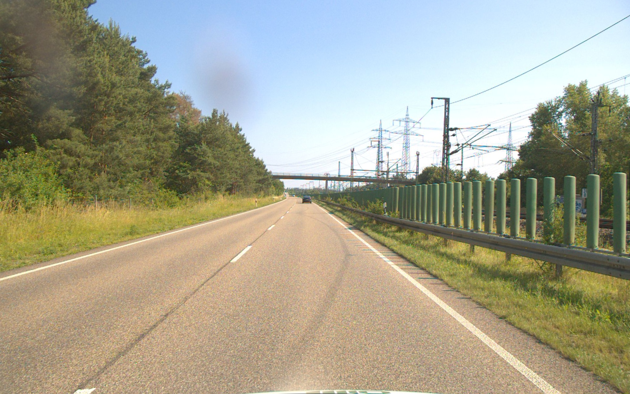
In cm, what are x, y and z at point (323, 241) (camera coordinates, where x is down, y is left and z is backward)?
(154, -12, -1803)

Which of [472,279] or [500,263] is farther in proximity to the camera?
[500,263]

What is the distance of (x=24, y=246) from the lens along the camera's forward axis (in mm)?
14099

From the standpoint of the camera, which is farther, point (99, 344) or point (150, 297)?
point (150, 297)

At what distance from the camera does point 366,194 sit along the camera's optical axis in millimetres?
33503

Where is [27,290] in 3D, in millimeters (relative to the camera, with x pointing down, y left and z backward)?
(1484, 4719, -8544)

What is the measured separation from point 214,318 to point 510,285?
508 cm

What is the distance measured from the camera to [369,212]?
28.8 m

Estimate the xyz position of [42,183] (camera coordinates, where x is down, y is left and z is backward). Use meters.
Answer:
(-0.37, 10.16, -19.36)

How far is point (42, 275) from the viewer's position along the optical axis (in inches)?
400

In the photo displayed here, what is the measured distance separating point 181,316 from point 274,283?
2725 mm

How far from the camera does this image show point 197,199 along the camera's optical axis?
48.5 meters

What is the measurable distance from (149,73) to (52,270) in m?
36.7

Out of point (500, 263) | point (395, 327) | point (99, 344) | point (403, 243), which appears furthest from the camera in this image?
point (403, 243)

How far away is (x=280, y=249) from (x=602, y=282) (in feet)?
27.8

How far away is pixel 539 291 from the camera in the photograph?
8455mm

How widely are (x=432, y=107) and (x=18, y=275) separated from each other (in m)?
42.7

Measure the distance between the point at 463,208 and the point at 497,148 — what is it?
3591 cm

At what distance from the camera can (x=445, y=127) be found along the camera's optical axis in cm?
4857

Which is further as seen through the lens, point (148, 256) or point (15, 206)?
point (15, 206)

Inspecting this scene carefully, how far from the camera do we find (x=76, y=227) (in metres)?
18.7

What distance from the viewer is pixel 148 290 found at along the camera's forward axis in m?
8.57

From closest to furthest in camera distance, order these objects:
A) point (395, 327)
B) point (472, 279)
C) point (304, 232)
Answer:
point (395, 327) < point (472, 279) < point (304, 232)
